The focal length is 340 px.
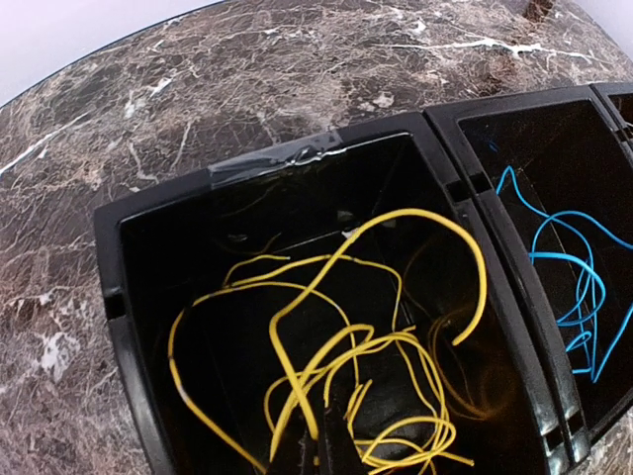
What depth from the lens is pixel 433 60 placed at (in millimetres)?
230

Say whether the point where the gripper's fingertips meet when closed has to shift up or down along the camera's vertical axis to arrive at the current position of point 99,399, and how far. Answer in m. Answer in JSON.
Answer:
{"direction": "down", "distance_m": 0.033}

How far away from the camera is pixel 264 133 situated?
7.87 inches

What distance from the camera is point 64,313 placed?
0.524 ft

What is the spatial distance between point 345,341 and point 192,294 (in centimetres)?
7.7

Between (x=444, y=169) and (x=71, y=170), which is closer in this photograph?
(x=444, y=169)

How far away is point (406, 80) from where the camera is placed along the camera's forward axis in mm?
220

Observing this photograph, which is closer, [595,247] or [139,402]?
[139,402]

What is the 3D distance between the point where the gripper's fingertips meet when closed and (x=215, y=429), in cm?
4.4

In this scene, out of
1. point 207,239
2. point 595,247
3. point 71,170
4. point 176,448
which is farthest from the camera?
point 71,170

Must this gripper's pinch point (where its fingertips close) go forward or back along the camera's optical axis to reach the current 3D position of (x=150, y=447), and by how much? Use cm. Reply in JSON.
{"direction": "back", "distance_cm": 1.8}

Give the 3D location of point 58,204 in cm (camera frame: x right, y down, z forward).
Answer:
(-16.4, -2.3, 18.2)

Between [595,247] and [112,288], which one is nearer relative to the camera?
[112,288]

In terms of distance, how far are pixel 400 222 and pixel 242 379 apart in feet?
0.34

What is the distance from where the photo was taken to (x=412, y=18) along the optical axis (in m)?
0.25

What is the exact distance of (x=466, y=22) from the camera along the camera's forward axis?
254 millimetres

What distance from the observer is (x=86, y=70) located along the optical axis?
22.3 centimetres

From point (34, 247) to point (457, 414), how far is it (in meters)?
0.26

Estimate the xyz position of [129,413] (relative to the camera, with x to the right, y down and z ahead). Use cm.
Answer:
(-9.3, 9.1, 14.4)

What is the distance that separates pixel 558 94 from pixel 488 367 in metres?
0.13

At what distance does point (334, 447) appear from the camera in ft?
0.22

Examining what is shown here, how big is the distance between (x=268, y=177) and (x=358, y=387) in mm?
107

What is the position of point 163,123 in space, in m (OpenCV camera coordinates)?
(-0.095, -0.076, 0.202)

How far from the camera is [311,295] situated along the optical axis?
0.539ft

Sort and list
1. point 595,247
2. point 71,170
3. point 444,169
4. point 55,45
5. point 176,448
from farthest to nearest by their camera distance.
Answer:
point 55,45 → point 71,170 → point 595,247 → point 444,169 → point 176,448

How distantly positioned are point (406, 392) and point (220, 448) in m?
0.09

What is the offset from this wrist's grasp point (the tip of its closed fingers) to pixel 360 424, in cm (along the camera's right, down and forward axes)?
(2.3, 3.4, 5.2)
